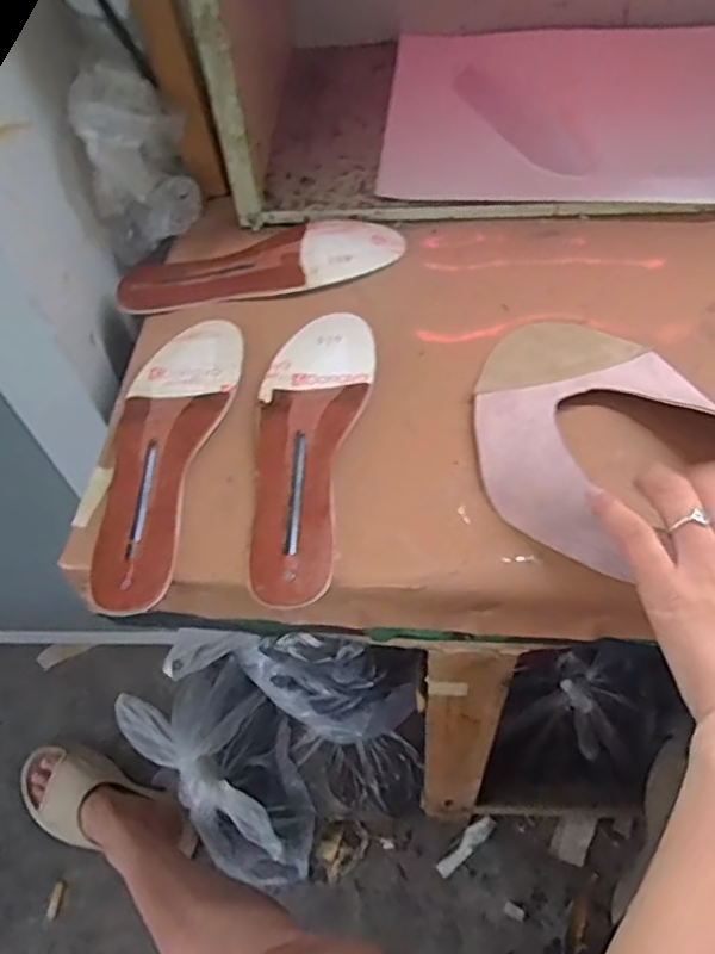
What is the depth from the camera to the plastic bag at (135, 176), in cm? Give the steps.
Edge pixels: (93, 63), (164, 241)
Physical size parallel to the image plane ≈ 15.3 cm
Size in pixels = √((164 - 93)² + (241 - 63)²) = 192 px
Focal length ≈ 690 px
Depth = focal length × physical size / size in pixels = 690 × 15.3 / 192 = 55.0 cm
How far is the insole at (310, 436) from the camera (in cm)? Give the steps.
Edge pixels: (336, 312), (273, 607)
Physical size parallel to the image plane ≈ 20.1 cm
Size in pixels = √((336 - 273)² + (607 - 312)²) = 302 px
Depth = focal length × physical size / size in pixels = 690 × 20.1 / 302 = 45.9 cm
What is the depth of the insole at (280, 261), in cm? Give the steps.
Edge pixels: (117, 299), (402, 235)
Physical size parallel to the image plane ≈ 23.7 cm
Size in pixels = √((402 - 117)² + (299 - 235)²) = 292 px
Depth = focal length × physical size / size in pixels = 690 × 23.7 / 292 = 56.0 cm
